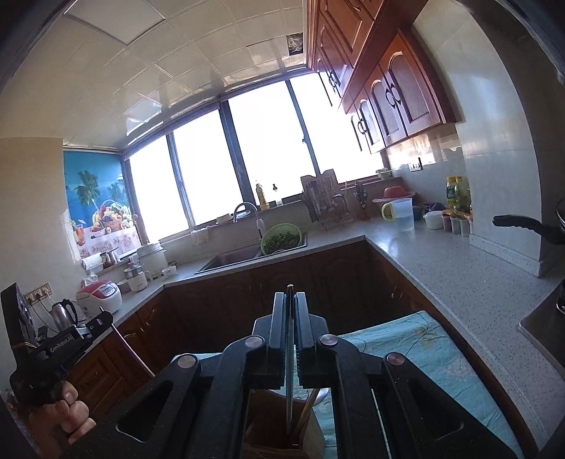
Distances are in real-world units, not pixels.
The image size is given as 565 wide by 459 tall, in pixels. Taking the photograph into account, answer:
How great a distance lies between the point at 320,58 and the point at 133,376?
98.04 inches

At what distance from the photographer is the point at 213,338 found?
57.56 inches

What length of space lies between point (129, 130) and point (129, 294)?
1.644 metres

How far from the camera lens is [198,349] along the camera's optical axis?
4.933 feet

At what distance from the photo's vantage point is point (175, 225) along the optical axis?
2.064 meters

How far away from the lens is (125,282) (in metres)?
1.371

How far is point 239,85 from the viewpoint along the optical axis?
64.83 inches

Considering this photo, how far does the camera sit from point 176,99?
4.884 feet

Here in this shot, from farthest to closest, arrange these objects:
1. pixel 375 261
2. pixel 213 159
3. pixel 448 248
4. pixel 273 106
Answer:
pixel 213 159, pixel 273 106, pixel 375 261, pixel 448 248

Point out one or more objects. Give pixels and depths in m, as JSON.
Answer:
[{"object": "wooden utensil holder", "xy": [268, 424], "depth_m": 0.219}, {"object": "speckled counter", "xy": [451, 261], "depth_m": 0.575}, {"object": "wooden chopstick", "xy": [306, 409], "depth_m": 0.188}]

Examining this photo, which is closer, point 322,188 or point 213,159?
point 322,188

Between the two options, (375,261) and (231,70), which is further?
(231,70)

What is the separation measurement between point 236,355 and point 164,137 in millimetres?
2484

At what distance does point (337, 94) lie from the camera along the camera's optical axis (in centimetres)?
121.8

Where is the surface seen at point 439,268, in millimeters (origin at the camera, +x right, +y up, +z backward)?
(486, -87, -570)

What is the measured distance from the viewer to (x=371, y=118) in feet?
3.802

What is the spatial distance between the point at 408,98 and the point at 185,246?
2035 mm

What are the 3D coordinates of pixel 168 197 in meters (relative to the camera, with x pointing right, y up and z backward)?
(-1.240, 0.463, -2.003)
